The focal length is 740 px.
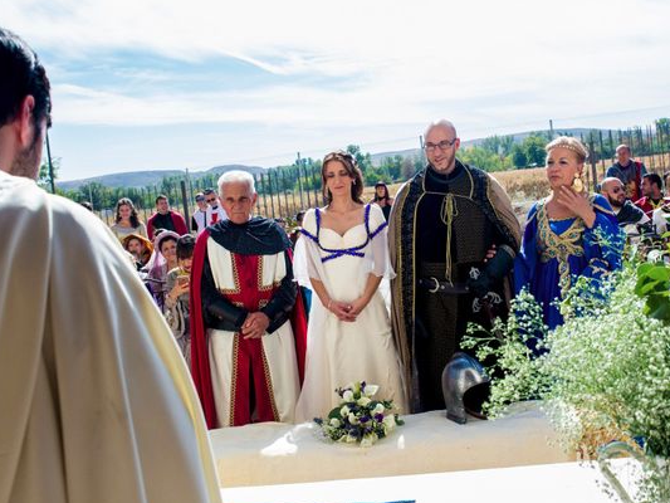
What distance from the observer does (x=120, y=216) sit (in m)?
9.71

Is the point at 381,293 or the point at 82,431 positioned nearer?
the point at 82,431

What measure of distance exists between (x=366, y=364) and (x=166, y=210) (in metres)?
6.80

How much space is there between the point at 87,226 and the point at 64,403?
0.27m

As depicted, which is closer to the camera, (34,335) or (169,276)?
(34,335)

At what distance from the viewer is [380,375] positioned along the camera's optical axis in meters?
4.74

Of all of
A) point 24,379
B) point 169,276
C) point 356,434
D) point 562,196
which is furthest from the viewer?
point 169,276

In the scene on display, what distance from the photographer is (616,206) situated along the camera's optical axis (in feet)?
22.0

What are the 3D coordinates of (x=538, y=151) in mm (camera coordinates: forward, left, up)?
(15590, -4303, 2111)

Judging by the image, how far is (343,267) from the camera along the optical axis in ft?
15.5

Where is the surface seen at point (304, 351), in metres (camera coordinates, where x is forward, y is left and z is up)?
(4.91, 0.20, -0.66)

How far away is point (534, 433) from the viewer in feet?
10.8

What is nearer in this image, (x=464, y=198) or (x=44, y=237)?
(x=44, y=237)

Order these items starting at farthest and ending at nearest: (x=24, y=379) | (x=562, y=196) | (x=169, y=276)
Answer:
(x=169, y=276) > (x=562, y=196) > (x=24, y=379)

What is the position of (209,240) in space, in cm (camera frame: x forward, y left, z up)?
(482, 81, 7)

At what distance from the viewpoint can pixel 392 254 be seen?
4.77 m

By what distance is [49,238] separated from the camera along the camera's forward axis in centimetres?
113

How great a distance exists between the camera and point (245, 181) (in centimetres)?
473

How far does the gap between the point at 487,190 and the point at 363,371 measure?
1.39 metres

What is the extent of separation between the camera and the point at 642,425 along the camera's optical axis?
1503 mm

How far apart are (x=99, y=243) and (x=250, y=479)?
102 inches

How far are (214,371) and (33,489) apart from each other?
3770 mm

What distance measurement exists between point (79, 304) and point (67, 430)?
0.19m
